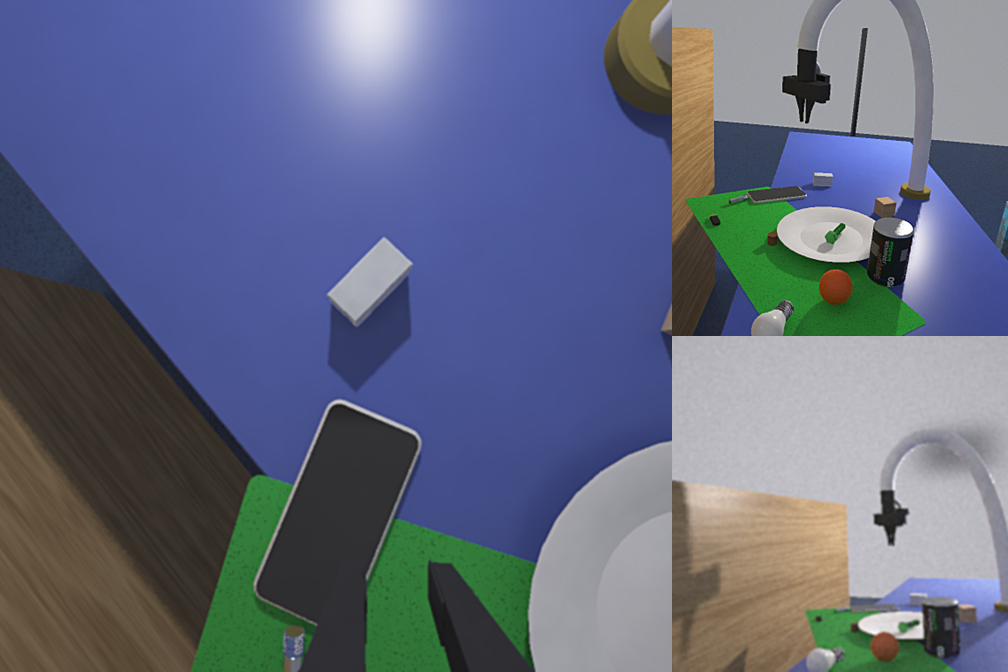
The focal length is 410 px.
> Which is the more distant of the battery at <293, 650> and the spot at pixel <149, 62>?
The spot at pixel <149, 62>.
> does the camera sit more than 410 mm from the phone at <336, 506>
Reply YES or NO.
NO.
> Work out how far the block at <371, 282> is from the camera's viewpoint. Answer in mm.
About 272 mm.
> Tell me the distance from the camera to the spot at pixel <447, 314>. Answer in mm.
About 300 mm.
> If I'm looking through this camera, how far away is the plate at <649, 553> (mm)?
About 273 mm.
